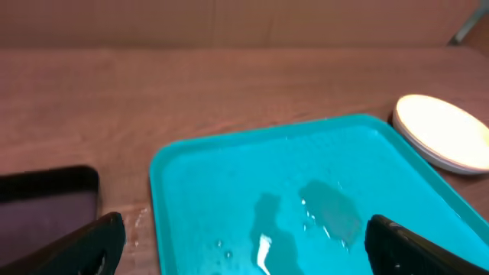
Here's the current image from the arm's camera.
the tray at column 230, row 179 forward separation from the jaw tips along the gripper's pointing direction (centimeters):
20.6
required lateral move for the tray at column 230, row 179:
left
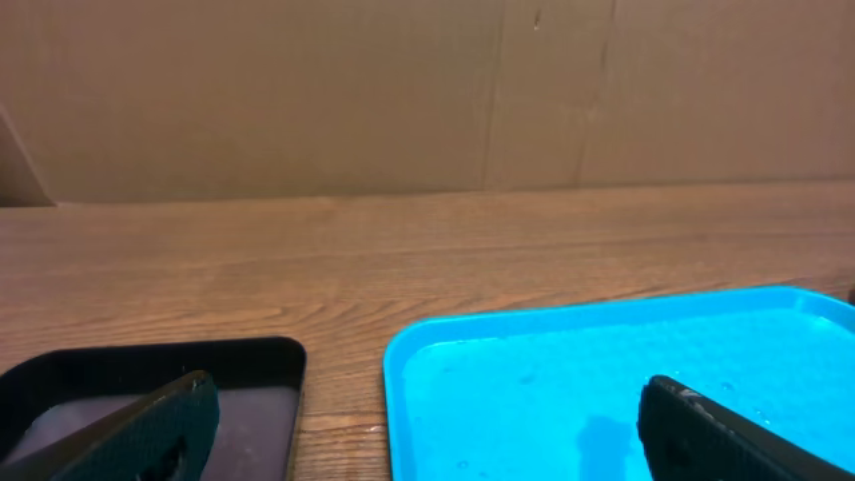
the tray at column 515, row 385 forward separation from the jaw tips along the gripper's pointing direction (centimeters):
16.5
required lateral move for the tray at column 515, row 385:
right
